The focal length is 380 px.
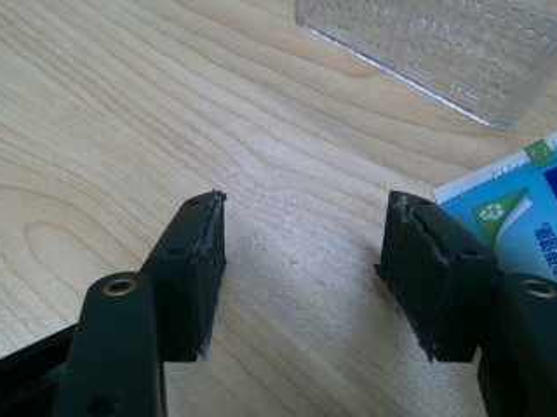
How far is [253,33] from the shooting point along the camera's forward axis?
0.529 ft

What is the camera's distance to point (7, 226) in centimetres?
11.6

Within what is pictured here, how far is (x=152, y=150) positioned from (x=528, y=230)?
0.113 m

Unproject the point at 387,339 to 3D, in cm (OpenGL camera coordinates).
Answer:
(2.9, -3.5, -9.9)

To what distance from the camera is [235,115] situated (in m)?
0.138

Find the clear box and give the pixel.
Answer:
(465, 42)

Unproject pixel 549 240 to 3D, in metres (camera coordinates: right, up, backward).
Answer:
(0.060, -0.007, -0.084)

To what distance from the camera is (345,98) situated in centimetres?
14.2

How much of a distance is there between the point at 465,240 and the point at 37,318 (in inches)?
4.26

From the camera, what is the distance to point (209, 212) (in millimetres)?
86

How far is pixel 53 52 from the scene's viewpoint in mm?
156

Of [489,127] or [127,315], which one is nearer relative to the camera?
[127,315]

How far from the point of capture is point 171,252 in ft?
0.229

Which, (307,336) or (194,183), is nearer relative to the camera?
(307,336)

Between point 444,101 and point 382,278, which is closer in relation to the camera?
point 382,278

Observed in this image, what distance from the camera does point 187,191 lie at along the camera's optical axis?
0.122 m

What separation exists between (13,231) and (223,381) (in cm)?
8.0

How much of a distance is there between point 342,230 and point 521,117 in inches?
3.01
